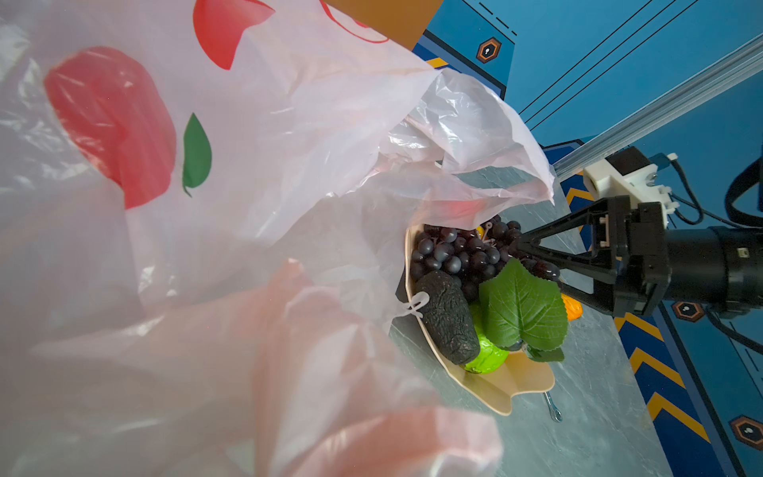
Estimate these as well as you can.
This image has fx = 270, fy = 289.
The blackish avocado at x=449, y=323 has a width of 4.5 centimeters.
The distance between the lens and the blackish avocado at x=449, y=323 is 25.9 centimeters.
